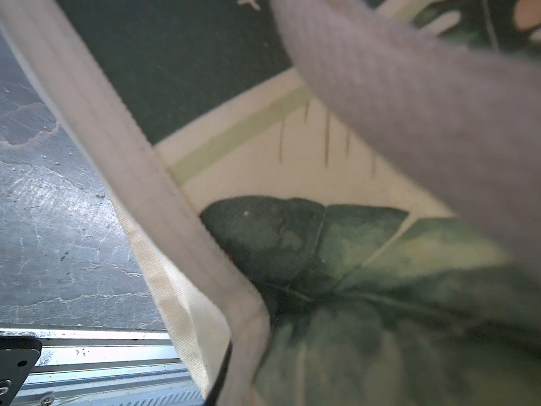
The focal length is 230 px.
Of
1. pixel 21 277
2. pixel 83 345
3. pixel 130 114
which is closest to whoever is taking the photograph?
pixel 130 114

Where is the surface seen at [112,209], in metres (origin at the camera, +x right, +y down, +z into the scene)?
(-0.141, 0.005, 0.193)

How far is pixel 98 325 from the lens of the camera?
22.7 cm

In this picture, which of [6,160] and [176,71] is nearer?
[176,71]

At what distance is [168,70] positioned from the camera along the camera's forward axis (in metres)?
0.052

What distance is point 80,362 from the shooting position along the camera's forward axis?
230mm

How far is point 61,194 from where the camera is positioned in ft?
0.548

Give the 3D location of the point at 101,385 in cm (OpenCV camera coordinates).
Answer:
(-19.9, 20.0, 25.7)

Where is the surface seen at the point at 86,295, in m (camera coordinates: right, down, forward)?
(-0.177, 0.083, 0.207)

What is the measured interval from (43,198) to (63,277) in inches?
2.82

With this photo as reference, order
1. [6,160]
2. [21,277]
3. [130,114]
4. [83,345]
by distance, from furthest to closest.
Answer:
[83,345] > [21,277] > [6,160] > [130,114]

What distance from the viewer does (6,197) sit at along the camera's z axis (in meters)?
0.149

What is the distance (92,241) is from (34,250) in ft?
0.125

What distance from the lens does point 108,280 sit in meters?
0.215

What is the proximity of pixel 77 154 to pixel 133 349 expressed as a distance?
0.224 m

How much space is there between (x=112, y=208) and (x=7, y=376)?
0.534 feet

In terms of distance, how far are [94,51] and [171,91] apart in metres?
0.022

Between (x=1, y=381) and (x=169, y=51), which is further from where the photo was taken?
(x=1, y=381)

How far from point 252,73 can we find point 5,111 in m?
0.185

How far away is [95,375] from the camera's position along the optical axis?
0.809 ft

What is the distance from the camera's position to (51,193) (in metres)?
0.163

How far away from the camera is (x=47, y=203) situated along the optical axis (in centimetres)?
16.4

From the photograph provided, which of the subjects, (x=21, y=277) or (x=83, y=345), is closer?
(x=21, y=277)
